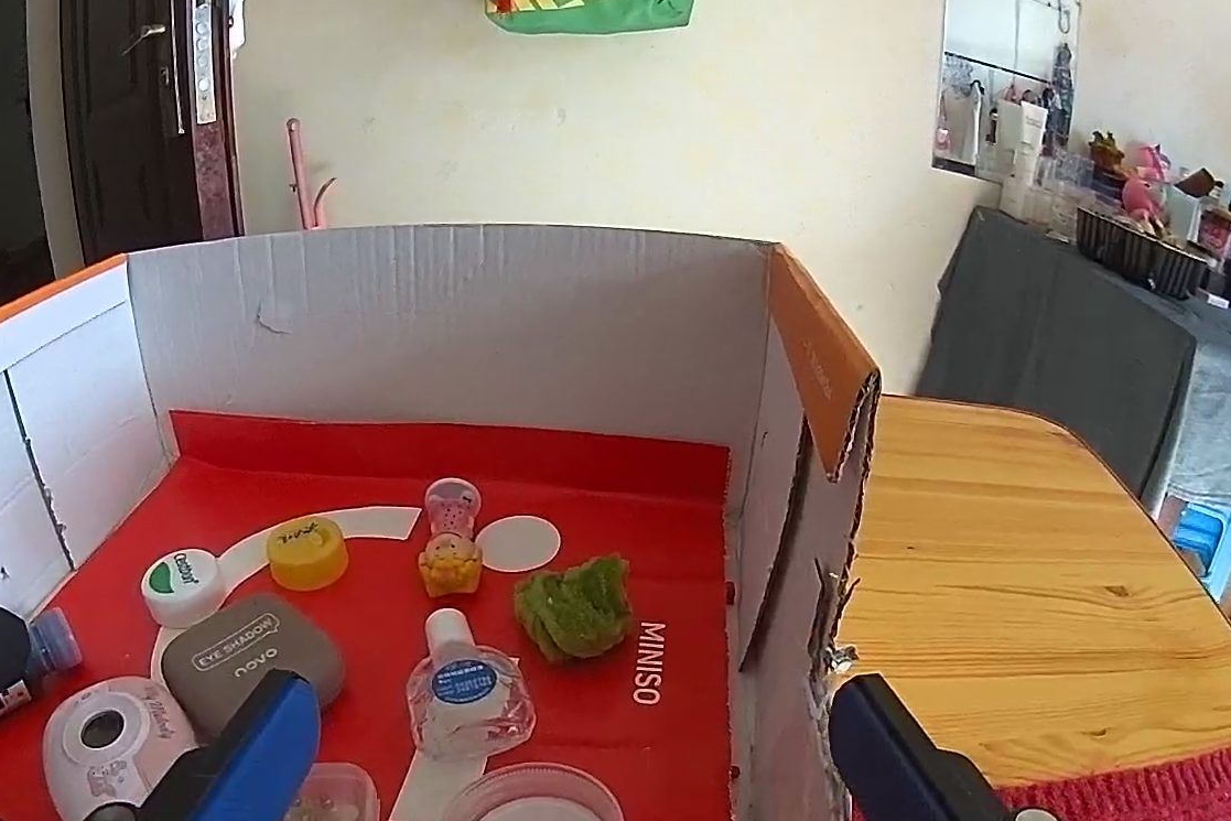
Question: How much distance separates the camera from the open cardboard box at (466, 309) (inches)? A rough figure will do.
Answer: 10 inches.

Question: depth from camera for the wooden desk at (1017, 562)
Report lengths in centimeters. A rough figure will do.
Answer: 24 centimeters.

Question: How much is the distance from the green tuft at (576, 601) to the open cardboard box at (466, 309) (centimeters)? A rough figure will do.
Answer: 12 centimeters.

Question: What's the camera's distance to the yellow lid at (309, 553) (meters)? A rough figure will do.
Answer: 0.22 meters.

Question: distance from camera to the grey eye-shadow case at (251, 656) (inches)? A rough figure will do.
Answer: 7 inches.

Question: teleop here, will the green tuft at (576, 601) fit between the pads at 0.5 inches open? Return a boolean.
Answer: False

